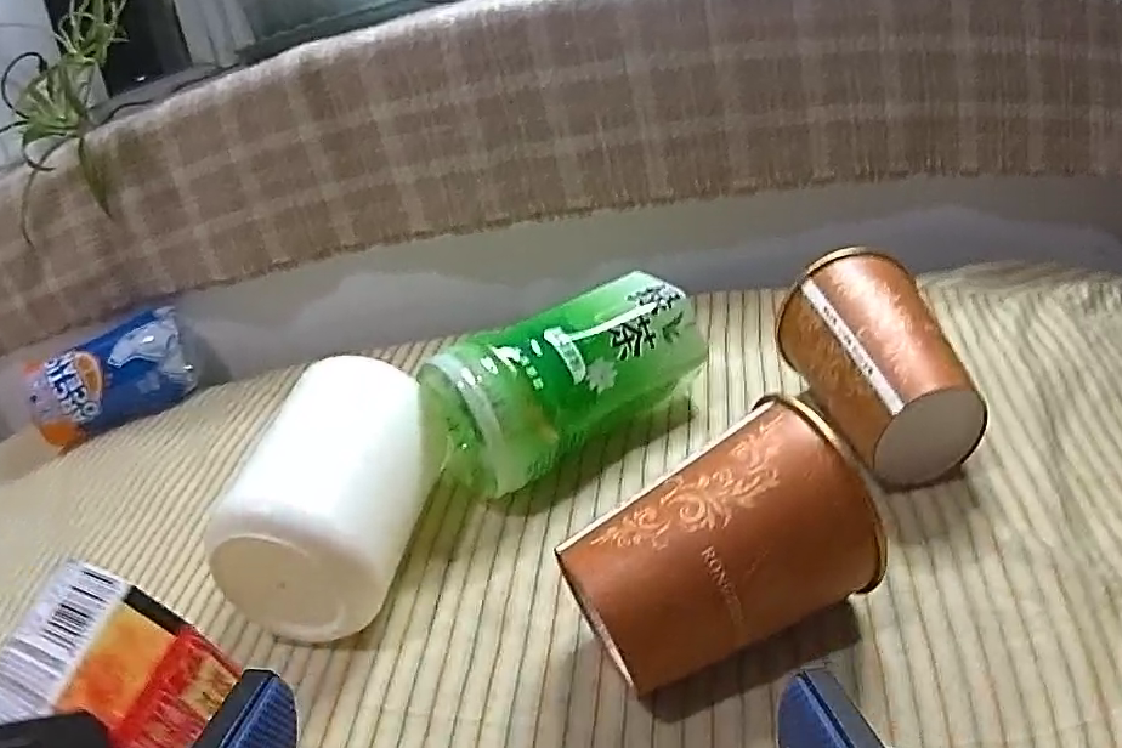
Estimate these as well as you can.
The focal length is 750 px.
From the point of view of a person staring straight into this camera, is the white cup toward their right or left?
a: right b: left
a
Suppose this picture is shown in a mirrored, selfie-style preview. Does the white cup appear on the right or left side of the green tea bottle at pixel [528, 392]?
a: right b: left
a
